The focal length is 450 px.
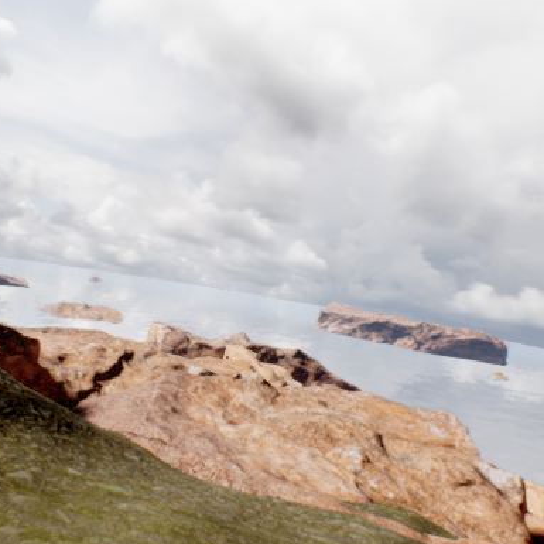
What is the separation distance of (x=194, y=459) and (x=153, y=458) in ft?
10.1

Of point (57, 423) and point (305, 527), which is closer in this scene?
point (305, 527)

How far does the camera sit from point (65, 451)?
23423mm

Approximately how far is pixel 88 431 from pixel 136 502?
11529 millimetres

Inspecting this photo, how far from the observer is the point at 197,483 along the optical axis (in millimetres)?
28616

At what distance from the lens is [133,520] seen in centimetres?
1702

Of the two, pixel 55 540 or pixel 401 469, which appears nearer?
pixel 55 540

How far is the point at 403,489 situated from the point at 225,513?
21.7 metres

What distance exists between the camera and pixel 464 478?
4158 centimetres

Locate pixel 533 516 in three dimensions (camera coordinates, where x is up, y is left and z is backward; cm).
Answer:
(-2576, -2684, -4898)

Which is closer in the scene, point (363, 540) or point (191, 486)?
point (363, 540)

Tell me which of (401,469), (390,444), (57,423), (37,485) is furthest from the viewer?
(390,444)

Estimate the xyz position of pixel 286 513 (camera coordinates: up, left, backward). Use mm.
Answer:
(-14260, -715, -26006)

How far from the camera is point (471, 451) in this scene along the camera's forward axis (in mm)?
68437

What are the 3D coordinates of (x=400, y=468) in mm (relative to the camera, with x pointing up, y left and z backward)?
(-19073, -12043, -43924)

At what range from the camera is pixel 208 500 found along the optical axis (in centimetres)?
2392

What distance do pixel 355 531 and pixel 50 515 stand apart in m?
16.2

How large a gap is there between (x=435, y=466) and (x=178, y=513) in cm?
3223

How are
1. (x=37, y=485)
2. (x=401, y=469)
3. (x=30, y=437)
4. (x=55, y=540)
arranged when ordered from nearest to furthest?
(x=55, y=540) → (x=37, y=485) → (x=30, y=437) → (x=401, y=469)

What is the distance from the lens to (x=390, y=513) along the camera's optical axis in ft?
108

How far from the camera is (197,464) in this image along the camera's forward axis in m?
32.2

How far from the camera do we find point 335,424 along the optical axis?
4632 cm

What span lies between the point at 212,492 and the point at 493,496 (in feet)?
87.9
